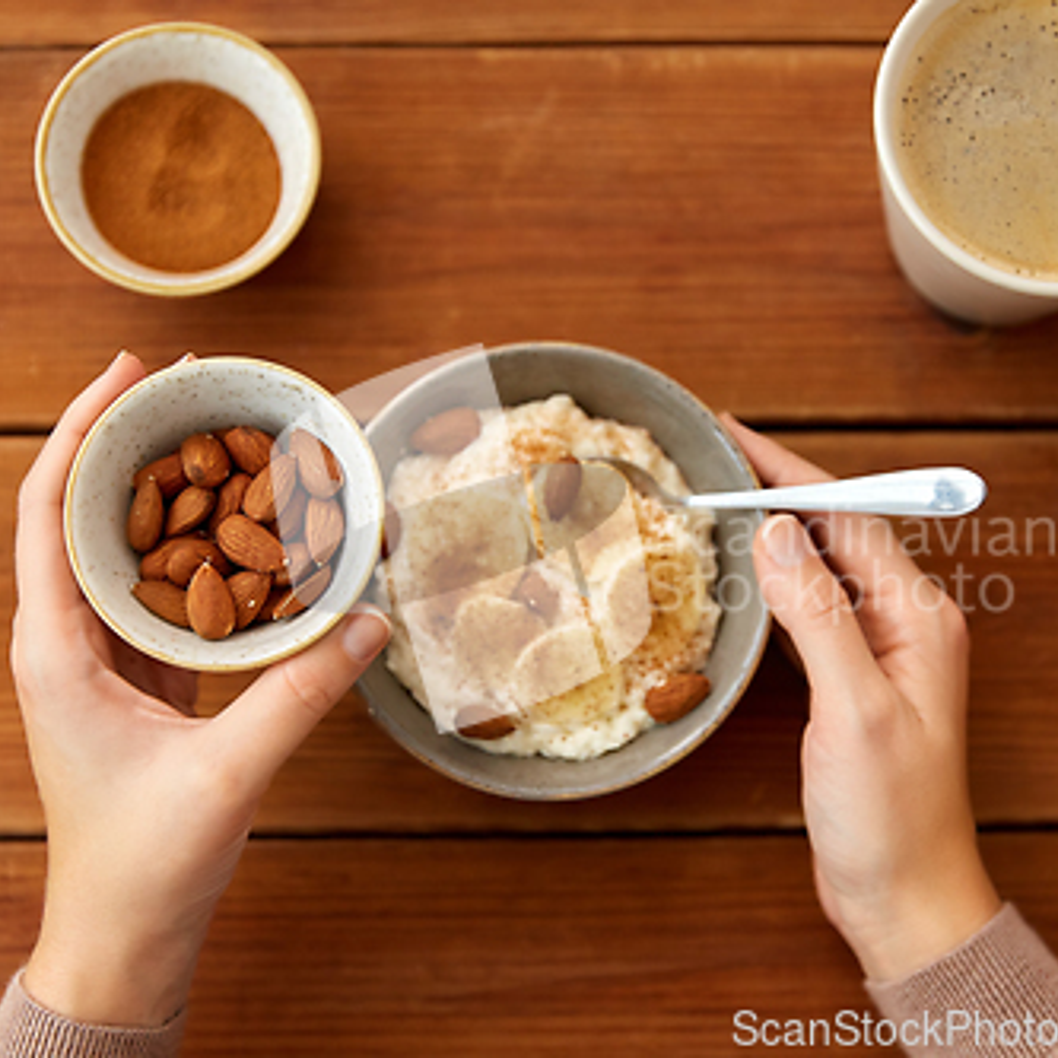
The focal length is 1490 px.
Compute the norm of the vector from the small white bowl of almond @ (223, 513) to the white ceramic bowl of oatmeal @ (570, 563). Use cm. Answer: 10.8 cm
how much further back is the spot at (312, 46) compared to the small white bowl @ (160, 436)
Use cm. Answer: 10.2 cm
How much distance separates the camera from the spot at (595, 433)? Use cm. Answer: 47.3 cm
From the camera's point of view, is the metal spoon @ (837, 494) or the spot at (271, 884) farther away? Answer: the spot at (271, 884)
